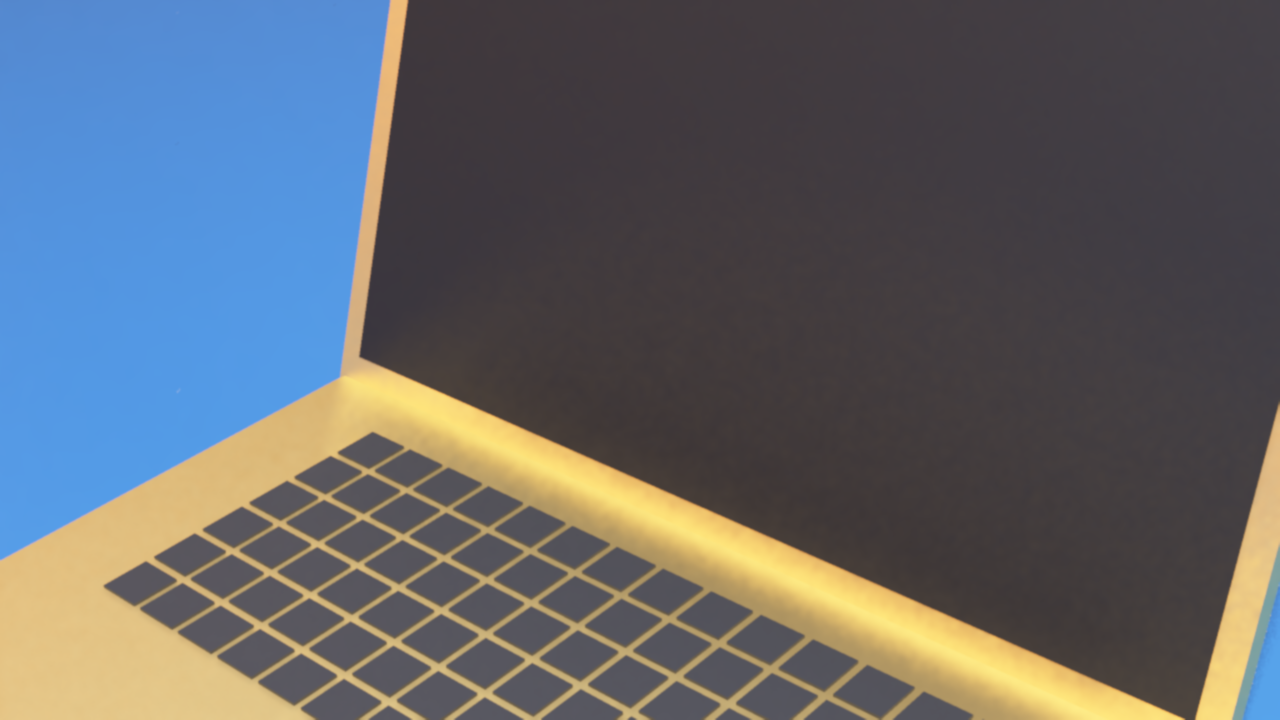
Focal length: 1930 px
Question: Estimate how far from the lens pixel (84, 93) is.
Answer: 1003 mm

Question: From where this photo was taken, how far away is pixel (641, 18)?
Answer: 599 mm

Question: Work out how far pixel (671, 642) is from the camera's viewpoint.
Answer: 556 mm

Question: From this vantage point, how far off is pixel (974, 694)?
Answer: 530 mm

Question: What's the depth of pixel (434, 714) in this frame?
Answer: 534 mm

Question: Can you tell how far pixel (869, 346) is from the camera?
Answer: 555 mm

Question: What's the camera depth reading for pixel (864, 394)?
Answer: 558 mm

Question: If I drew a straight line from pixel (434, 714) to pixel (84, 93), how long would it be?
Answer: 573 mm

